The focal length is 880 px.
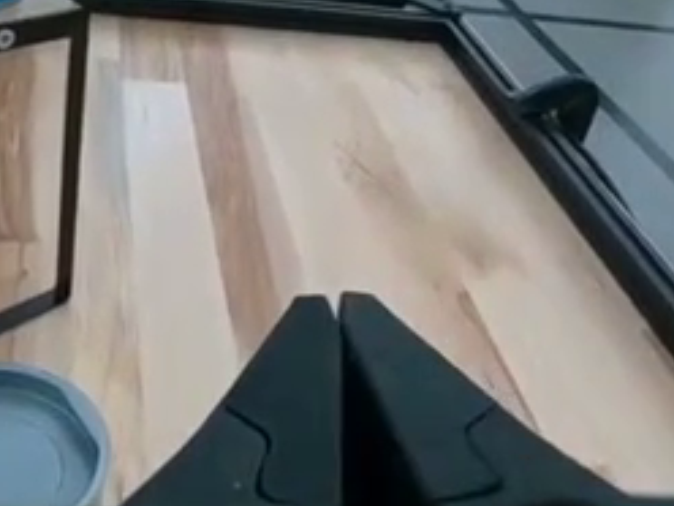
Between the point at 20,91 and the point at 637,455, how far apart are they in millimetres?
414

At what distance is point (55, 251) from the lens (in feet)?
1.42

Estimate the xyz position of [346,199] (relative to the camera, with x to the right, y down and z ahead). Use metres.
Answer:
(0.004, -0.033, 0.530)

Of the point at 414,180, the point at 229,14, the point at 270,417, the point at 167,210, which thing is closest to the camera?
the point at 270,417

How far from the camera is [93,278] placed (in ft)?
1.39

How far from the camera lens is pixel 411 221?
526mm

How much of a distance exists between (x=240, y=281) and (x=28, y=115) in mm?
192

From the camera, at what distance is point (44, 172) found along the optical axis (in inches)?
19.01

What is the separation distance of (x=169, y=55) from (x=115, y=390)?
33.3 cm

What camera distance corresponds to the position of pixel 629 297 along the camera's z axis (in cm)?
51.0

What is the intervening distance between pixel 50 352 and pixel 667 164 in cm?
249.2

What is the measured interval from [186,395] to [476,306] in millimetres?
171

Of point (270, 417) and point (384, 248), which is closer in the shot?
point (270, 417)

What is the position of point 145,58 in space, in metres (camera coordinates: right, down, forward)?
(-0.140, -0.142, 0.621)

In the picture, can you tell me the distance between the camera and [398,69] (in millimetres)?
694

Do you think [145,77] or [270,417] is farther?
[145,77]

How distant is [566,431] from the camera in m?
0.41

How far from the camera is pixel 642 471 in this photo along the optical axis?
405mm

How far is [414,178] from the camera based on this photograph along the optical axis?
1.862ft

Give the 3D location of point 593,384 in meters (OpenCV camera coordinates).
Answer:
(0.122, 0.062, 0.444)

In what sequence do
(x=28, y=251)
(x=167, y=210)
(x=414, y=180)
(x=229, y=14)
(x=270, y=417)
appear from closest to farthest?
(x=270, y=417) < (x=28, y=251) < (x=167, y=210) < (x=414, y=180) < (x=229, y=14)

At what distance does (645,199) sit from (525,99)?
194.7cm
